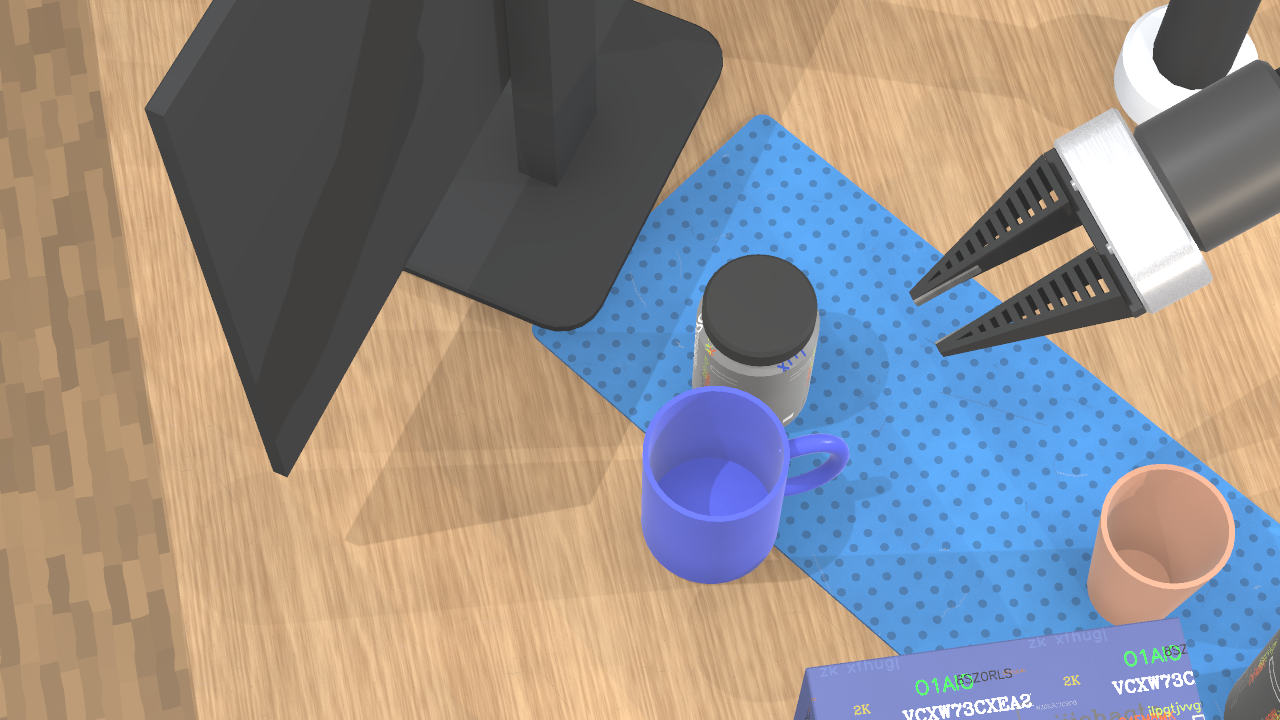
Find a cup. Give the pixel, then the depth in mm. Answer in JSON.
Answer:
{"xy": [1157, 543], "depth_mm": 1251}

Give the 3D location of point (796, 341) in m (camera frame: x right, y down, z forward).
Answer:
(0.081, -0.010, 1.205)

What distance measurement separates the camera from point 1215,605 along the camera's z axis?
1.257m

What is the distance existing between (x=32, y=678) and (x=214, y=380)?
26.47 inches

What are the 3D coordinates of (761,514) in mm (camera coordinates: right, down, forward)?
(62, 79, 1187)

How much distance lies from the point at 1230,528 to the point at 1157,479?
46mm

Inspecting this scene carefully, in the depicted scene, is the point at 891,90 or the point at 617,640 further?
the point at 891,90

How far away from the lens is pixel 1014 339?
1.026 m

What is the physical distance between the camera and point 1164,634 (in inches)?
40.57

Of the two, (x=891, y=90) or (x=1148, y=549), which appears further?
(x=891, y=90)

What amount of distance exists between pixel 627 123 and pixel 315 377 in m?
0.309

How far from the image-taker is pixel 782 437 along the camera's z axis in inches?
47.03

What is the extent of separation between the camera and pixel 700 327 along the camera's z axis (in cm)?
122.8

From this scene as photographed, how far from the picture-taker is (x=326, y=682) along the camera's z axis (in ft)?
4.058

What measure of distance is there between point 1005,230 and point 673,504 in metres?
0.245

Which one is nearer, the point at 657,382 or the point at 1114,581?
the point at 1114,581

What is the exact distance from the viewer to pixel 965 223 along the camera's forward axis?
1358 millimetres

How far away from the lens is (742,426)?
1238 millimetres
